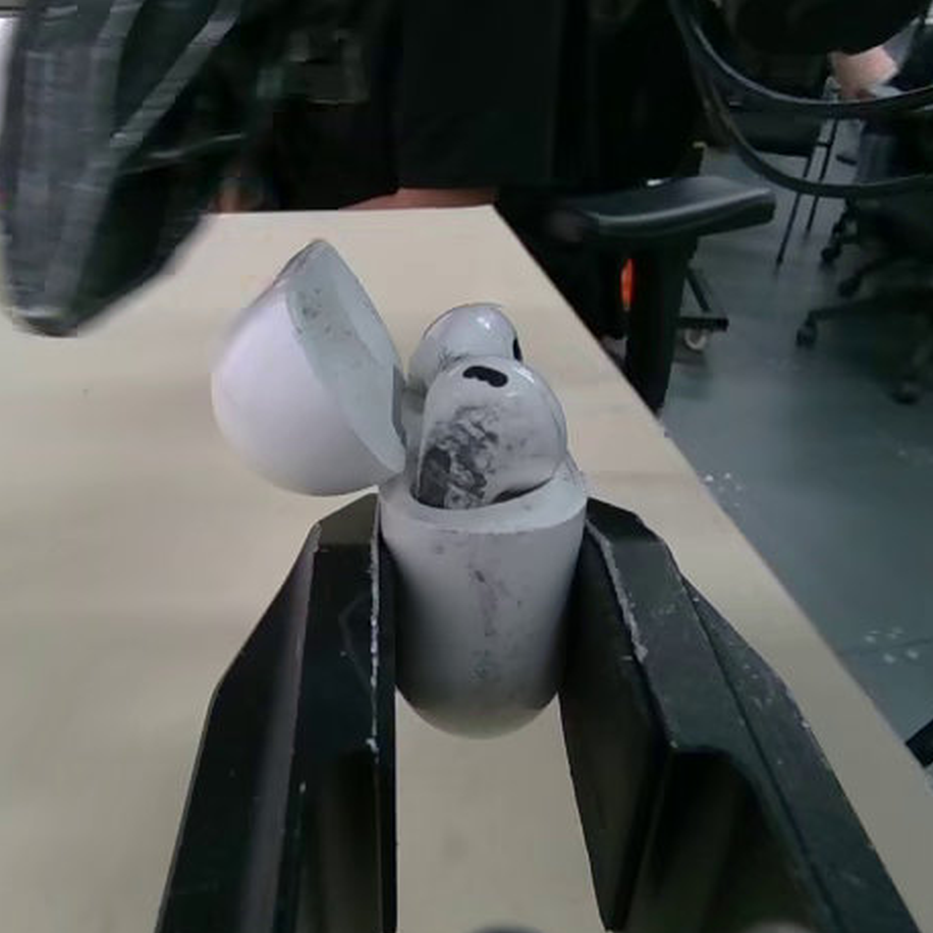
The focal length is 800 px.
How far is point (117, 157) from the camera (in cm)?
7.6
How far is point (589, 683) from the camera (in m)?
0.073
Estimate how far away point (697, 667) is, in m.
0.065
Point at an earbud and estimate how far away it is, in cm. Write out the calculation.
Pixel: (491, 445)
Edges: (488, 357), (488, 504)
Size in the image = 504 - 357 = 147 px
Physical size ~ 1.4 cm
Depth = focal length * physical size / size in the image = 800 * 1.4 / 147 = 7.6 cm
